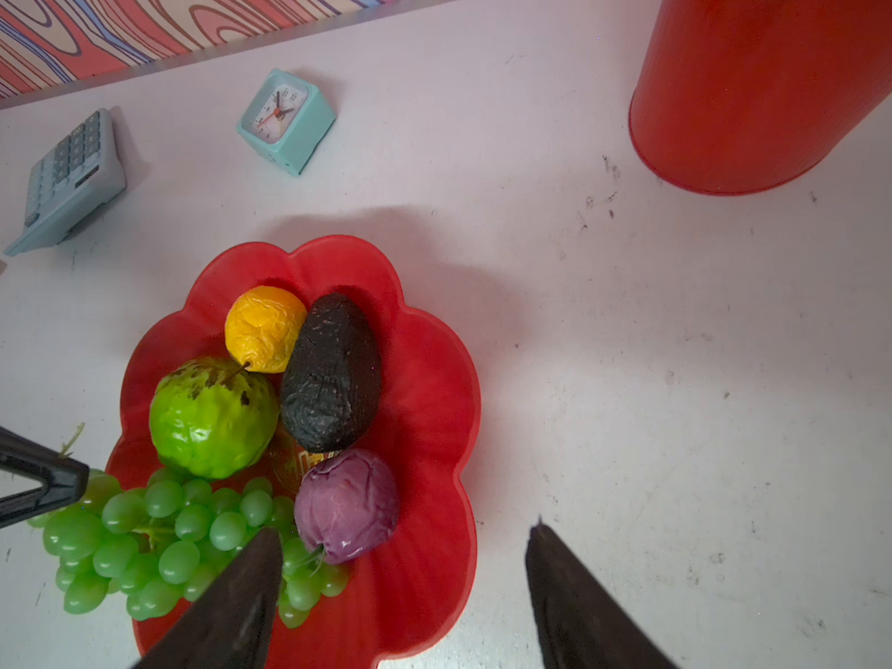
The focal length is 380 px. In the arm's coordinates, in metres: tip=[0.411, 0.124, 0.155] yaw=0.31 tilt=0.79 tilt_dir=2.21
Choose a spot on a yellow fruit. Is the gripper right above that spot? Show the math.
Yellow fruit: at (266, 314)
Where the gripper would land: (461, 497)
Gap right in the picture: about -0.113 m
Gap up in the picture: about 0.094 m
Picture right, in the arm's axes = (cos(yaw), sin(yaw)) = (cos(0.31), sin(0.31)) = (0.952, 0.305)
Picture up, in the arm's axes = (-sin(yaw), cos(yaw)) = (-0.305, 0.952)
Move = gap right * picture right + gap up * picture up = -0.113 * (0.952, 0.305) + 0.094 * (-0.305, 0.952) = (-0.136, 0.055) m
Goal = tip + move = (0.411, 0.124) + (-0.136, 0.055) = (0.275, 0.179) m
Distance to move = sqrt((-0.136)^2 + 0.055^2) = 0.147 m
Lined up (within 0.02 m)? 0.147 >= 0.02, so no
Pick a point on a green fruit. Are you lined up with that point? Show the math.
Green fruit: at (214, 410)
Where the gripper would land: (461, 497)
Gap right in the picture: about -0.134 m
Gap up in the picture: about 0.041 m
Picture right, in the arm's axes = (cos(yaw), sin(yaw)) = (cos(0.31), sin(0.31)) = (0.952, 0.305)
Picture up, in the arm's axes = (-sin(yaw), cos(yaw)) = (-0.305, 0.952)
Move = gap right * picture right + gap up * picture up = -0.134 * (0.952, 0.305) + 0.041 * (-0.305, 0.952) = (-0.140, -0.002) m
Goal = tip + move = (0.411, 0.124) + (-0.140, -0.002) = (0.271, 0.122) m
Distance to move = sqrt((-0.140)^2 + (-0.002)^2) = 0.140 m
Lined up (within 0.02 m)? 0.140 >= 0.02, so no
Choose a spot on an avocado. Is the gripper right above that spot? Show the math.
Avocado: at (330, 388)
Where the gripper would land: (461, 497)
Gap right in the picture: about -0.069 m
Gap up in the picture: about 0.050 m
Picture right, in the arm's axes = (cos(yaw), sin(yaw)) = (cos(0.31), sin(0.31)) = (0.952, 0.305)
Picture up, in the arm's axes = (-sin(yaw), cos(yaw)) = (-0.305, 0.952)
Move = gap right * picture right + gap up * picture up = -0.069 * (0.952, 0.305) + 0.050 * (-0.305, 0.952) = (-0.081, 0.027) m
Goal = tip + move = (0.411, 0.124) + (-0.081, 0.027) = (0.330, 0.151) m
Distance to move = sqrt((-0.081)^2 + 0.027^2) = 0.085 m
Lined up (within 0.02 m)? 0.085 >= 0.02, so no
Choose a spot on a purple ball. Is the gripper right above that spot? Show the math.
Purple ball: at (348, 493)
Where the gripper would land: (461, 497)
Gap right in the picture: about -0.059 m
Gap up in the picture: about 0.000 m
Picture right, in the arm's axes = (cos(yaw), sin(yaw)) = (cos(0.31), sin(0.31)) = (0.952, 0.305)
Picture up, in the arm's axes = (-sin(yaw), cos(yaw)) = (-0.305, 0.952)
Move = gap right * picture right + gap up * picture up = -0.059 * (0.952, 0.305) + 0.000 * (-0.305, 0.952) = (-0.056, -0.018) m
Goal = tip + move = (0.411, 0.124) + (-0.056, -0.018) = (0.355, 0.106) m
Distance to move = sqrt((-0.056)^2 + (-0.018)^2) = 0.059 m
Lined up (within 0.02 m)? 0.059 >= 0.02, so no
